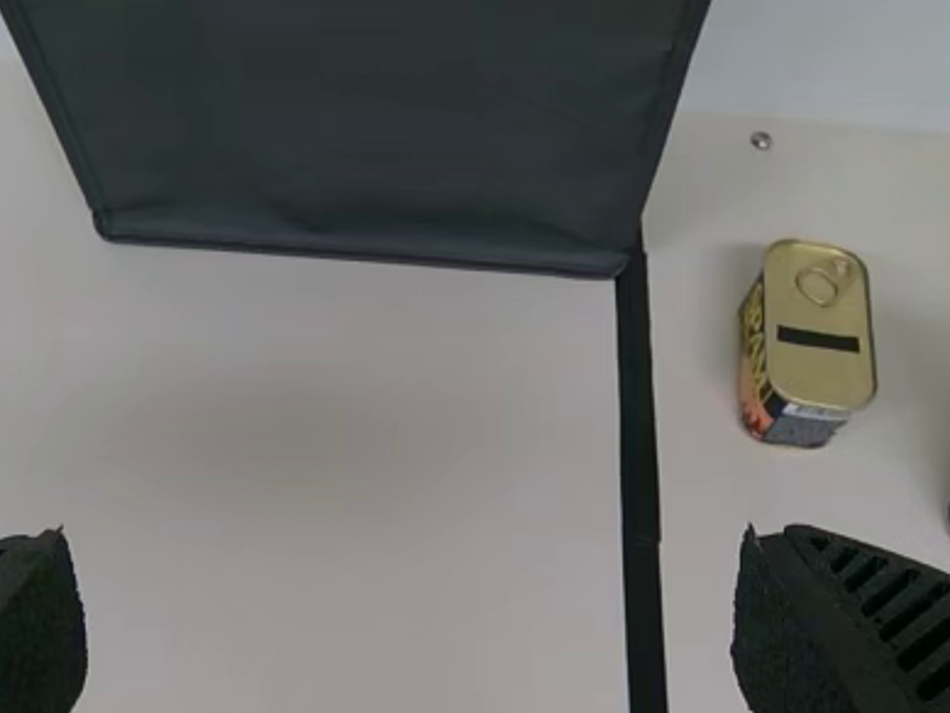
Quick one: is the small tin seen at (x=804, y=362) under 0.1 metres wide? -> Yes.
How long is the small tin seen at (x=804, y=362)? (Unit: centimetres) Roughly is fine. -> I make the small tin seen at (x=804, y=362) about 11 centimetres.
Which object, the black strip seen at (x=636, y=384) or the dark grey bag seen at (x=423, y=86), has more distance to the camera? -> The black strip is further away.
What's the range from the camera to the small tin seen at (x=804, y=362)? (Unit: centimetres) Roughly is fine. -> It's 47 centimetres away.
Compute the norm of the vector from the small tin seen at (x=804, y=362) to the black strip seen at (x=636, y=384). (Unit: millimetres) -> I'd say 87 millimetres.
